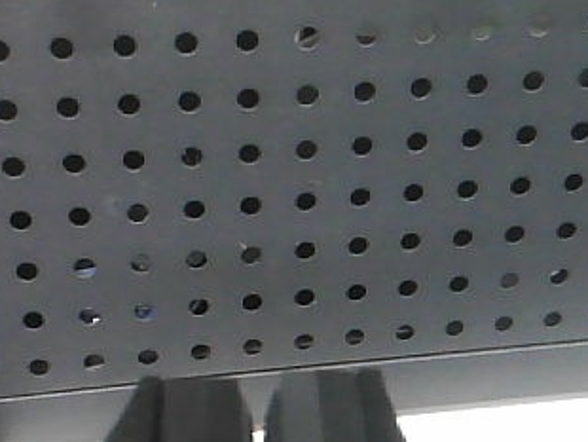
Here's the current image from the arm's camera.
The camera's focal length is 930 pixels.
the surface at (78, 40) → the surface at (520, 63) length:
120 millimetres
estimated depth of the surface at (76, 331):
271 millimetres
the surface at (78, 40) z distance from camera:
236 millimetres
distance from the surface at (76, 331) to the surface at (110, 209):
40 millimetres
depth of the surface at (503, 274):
289 millimetres
